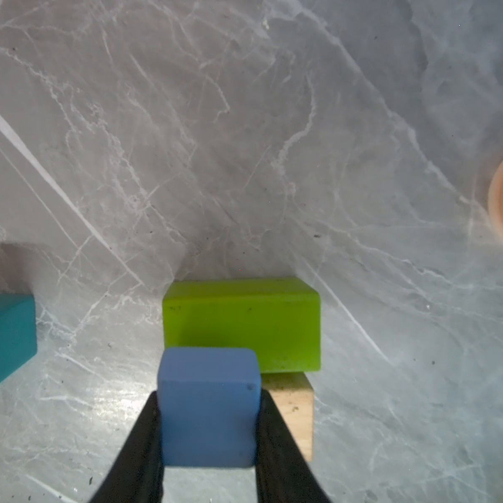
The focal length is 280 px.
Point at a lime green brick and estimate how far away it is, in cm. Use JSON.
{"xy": [241, 324], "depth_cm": 10.7}
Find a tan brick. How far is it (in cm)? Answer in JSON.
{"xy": [294, 409], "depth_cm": 11.1}
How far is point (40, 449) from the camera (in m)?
0.146
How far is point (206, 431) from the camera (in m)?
0.081
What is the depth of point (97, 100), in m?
0.129
